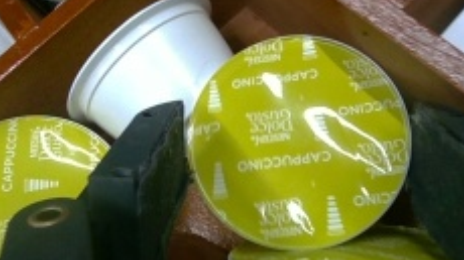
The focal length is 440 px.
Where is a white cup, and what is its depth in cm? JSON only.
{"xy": [152, 67], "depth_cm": 11.0}
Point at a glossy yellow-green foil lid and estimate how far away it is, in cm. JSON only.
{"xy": [23, 162], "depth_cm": 11.8}
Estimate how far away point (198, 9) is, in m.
0.121
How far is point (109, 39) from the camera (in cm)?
11.0
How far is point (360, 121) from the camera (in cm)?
10.4
